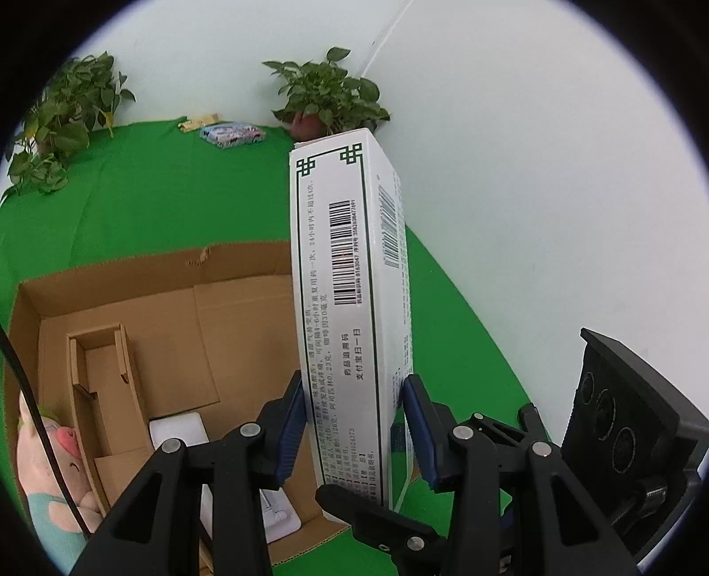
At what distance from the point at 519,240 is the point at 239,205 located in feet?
1.99

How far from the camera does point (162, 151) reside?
0.48 metres

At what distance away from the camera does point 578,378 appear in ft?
1.45

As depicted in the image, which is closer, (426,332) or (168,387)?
(168,387)

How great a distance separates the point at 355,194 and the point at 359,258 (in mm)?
24

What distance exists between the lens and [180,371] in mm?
266

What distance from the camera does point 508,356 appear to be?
589mm

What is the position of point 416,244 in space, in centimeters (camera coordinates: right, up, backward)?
(16.2, 16.9, -71.6)

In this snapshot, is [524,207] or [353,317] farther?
[524,207]

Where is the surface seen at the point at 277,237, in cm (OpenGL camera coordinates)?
(-14.9, 12.9, -48.3)

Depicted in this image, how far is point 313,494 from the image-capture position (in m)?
0.25

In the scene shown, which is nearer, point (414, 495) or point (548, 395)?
point (414, 495)

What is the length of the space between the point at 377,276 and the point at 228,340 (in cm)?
28.7

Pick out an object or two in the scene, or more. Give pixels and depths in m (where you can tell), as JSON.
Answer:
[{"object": "plush pig", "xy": [37, 465]}, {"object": "open cardboard box", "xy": [177, 310], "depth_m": 0.304}, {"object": "white medicine box", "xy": [350, 310], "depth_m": 0.098}, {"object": "green cloth", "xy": [133, 195]}, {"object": "potted plant", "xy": [328, 97], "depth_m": 0.643}]

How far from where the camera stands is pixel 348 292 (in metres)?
0.10

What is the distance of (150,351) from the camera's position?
25.8 centimetres

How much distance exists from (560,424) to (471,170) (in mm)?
663

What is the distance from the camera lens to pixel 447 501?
0.31 m
